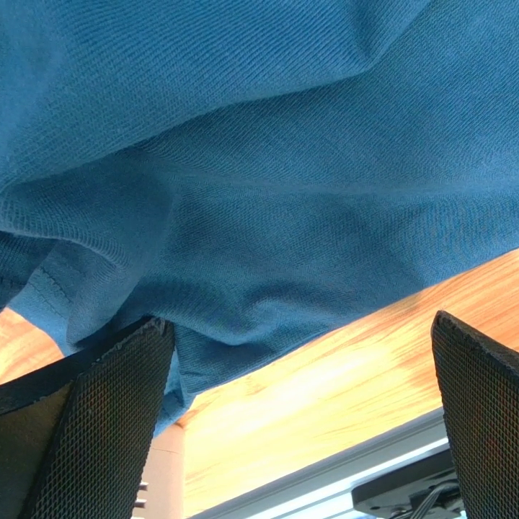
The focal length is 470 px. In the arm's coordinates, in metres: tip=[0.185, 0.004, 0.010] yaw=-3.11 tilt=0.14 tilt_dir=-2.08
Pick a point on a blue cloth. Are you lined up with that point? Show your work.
Blue cloth: pixel (228, 166)
Spot straight below the gripper: (301, 321)
Error right in the image ≈ -0.017 m
Error up in the image ≈ 0.058 m
Image right, in the arm's axes = (cos(yaw), sin(yaw)) = (cos(-3.11), sin(-3.11)) = (-1.000, -0.032)
Image up, in the arm's axes = (-sin(yaw), cos(yaw)) = (0.032, -1.000)
Move = error right * image right + error up * image up = -0.017 * (-1.000, -0.032) + 0.058 * (0.032, -1.000) = (0.019, -0.057) m
New position = tip + move = (0.185, 0.004) + (0.019, -0.057) = (0.204, -0.053) m
Distance to move = sqrt(0.019^2 + (-0.057)^2) = 0.060 m
Lined up (within 0.02 m)? 0.060 >= 0.02, so no
